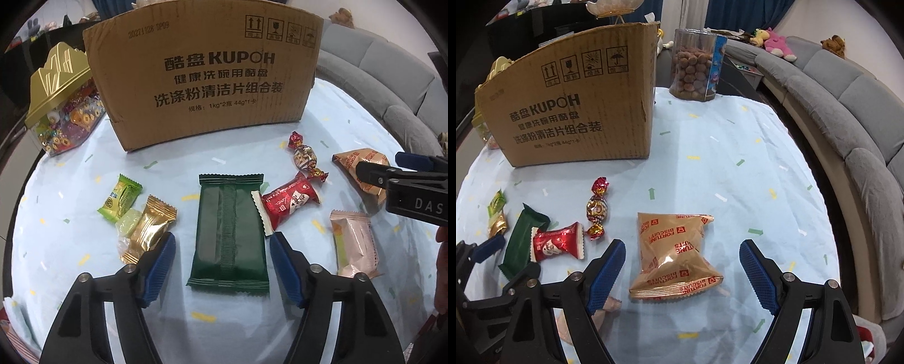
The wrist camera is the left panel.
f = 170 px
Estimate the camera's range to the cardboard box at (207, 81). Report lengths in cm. 14 centimetres.
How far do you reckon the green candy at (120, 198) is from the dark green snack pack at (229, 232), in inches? 4 inches.
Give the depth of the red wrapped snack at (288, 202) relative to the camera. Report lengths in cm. 12 centimetres.
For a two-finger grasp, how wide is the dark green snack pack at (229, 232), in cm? 5 centimetres.
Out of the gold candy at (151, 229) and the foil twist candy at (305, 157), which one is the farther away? The foil twist candy.
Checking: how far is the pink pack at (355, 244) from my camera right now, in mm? 91 millimetres.
